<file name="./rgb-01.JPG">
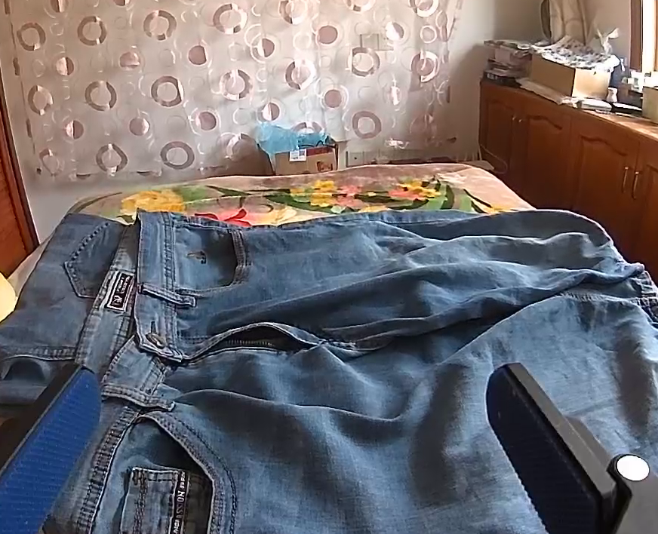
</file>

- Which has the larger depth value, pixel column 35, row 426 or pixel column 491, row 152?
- Pixel column 491, row 152
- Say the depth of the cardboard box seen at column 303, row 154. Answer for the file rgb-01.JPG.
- 2.074 m
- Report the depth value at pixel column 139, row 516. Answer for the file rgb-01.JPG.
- 0.236 m
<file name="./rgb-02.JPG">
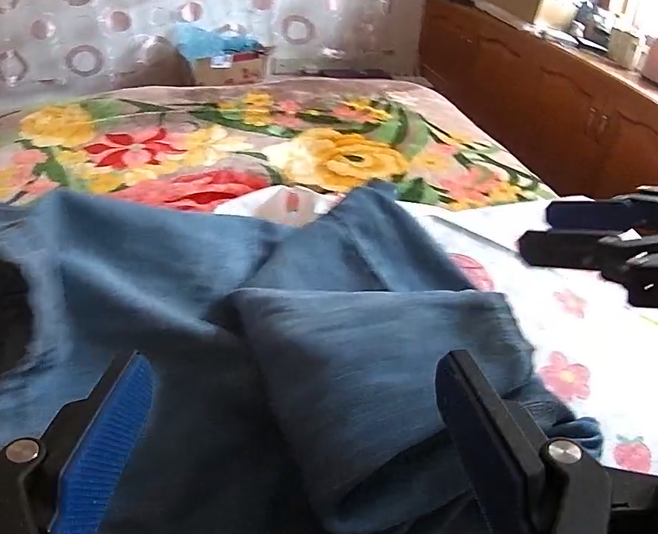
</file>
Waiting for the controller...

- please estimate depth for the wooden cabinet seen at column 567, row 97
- 1.446 m
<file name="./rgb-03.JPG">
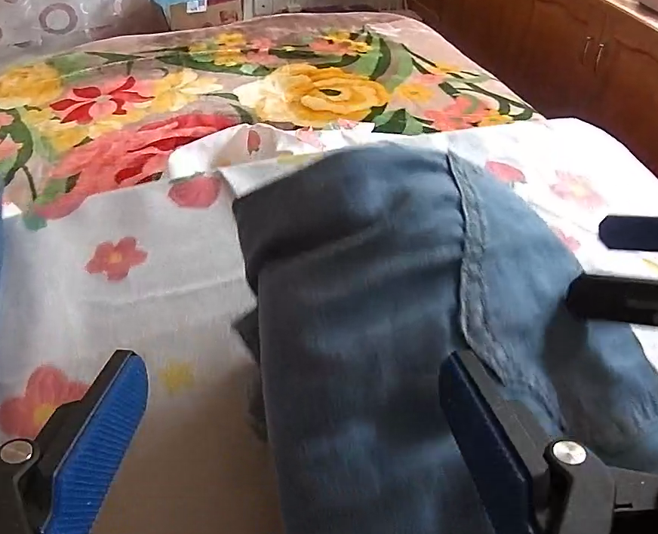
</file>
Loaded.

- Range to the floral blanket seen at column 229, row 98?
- 0.923 m
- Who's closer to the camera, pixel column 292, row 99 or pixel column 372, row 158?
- Pixel column 372, row 158
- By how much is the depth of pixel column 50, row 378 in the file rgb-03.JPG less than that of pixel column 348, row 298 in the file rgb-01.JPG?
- 0.238 m
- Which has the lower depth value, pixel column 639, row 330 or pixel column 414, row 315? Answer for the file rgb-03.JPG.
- Pixel column 414, row 315
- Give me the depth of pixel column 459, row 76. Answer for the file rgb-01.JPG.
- 2.217 m
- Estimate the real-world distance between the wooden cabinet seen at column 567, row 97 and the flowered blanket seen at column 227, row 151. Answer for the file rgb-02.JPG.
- 1.221 m
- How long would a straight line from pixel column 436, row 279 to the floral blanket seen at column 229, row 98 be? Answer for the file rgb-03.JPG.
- 0.899 m
